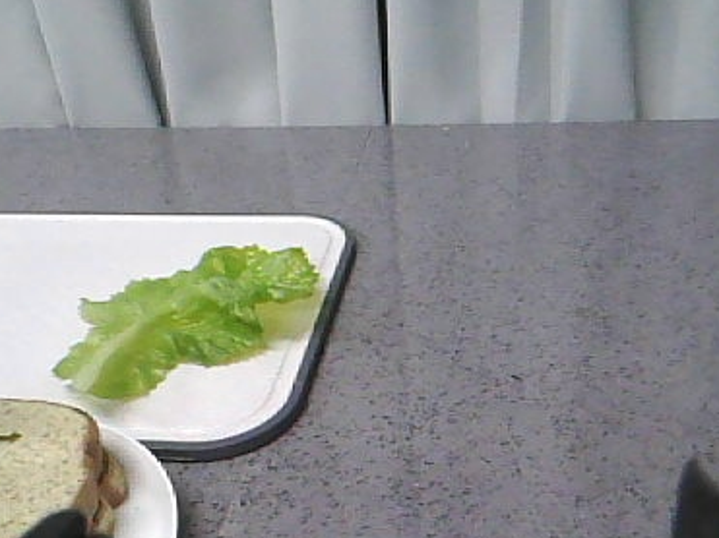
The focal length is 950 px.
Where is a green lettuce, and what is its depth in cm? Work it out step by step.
Pixel: (198, 318)
Edges: (56, 372), (315, 269)
Size in pixels = sqrt((315 - 56)^2 + (372 - 269)^2) = 279 px
Physical size ≈ 14.9 cm
Depth = focal length * physical size / size in pixels = 950 * 14.9 / 279 = 50.7 cm
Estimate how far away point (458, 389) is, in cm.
47.6
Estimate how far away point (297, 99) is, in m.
0.800
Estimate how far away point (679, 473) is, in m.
0.413
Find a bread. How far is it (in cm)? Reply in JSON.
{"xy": [12, 463], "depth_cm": 38.5}
